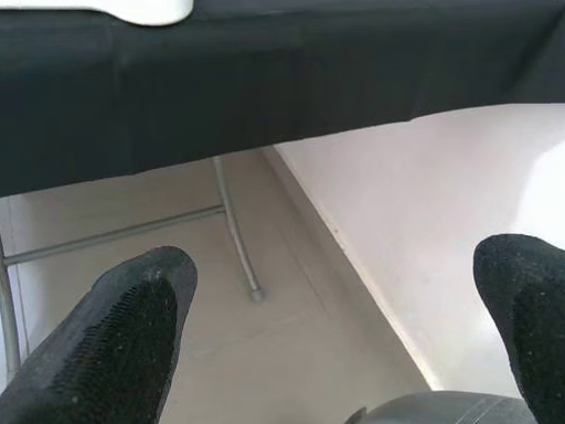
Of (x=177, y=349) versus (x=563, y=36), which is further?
(x=563, y=36)

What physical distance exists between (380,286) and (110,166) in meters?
0.719

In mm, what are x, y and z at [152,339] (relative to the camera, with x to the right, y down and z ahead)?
(-22, 22, 81)

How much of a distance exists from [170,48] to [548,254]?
0.306m

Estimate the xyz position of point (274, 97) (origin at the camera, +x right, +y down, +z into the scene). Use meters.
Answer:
(-0.006, -0.099, 0.391)

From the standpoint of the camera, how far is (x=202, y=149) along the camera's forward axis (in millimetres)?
404

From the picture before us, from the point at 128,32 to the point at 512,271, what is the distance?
1.005 ft

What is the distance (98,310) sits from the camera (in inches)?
2.91

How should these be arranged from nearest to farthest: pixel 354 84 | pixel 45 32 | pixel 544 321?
pixel 544 321 < pixel 45 32 < pixel 354 84

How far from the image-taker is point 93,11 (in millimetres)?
312

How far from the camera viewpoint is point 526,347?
0.258 ft

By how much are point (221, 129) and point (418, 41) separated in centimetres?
20.1

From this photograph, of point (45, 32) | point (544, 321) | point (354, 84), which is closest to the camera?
point (544, 321)

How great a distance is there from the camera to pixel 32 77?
11.73 inches

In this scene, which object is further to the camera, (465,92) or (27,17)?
(465,92)

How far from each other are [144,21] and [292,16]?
117mm

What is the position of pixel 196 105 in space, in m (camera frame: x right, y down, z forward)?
(-0.067, -0.085, 0.364)

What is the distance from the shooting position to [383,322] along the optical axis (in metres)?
1.052

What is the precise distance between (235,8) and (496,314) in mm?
324

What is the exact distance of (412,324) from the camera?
90.2 cm

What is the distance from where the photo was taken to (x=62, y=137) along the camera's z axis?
33.9cm

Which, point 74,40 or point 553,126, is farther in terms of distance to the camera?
point 553,126

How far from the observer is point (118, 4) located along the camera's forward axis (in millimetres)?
305
